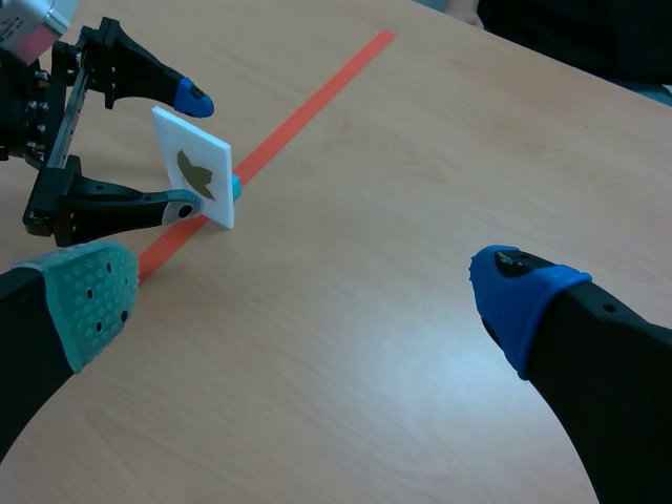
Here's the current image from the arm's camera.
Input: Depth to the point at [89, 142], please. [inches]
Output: Approximately 15.1 in.
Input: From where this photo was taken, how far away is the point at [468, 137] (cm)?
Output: Approximately 45.2 cm.
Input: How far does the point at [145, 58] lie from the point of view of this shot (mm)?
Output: Approximately 296 mm.
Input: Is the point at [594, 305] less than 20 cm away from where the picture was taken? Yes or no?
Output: Yes.
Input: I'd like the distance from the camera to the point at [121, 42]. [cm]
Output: Approximately 28.9 cm.
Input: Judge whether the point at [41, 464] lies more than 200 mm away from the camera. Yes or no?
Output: Yes.
